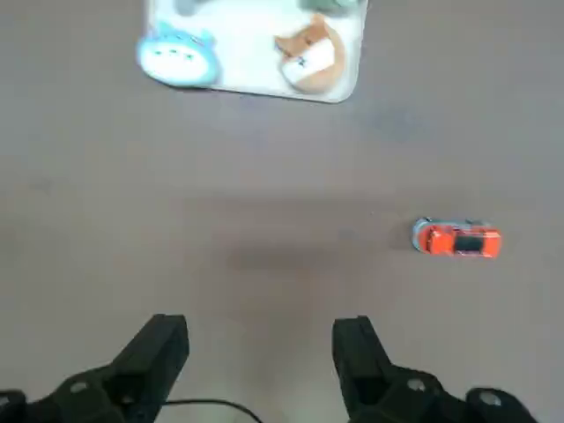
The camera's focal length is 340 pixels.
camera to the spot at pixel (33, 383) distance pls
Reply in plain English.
Depth: 612 millimetres.
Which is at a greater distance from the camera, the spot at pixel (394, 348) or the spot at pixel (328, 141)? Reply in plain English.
Looks like the spot at pixel (394, 348).
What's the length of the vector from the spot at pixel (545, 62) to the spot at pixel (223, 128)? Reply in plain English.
approx 501 millimetres
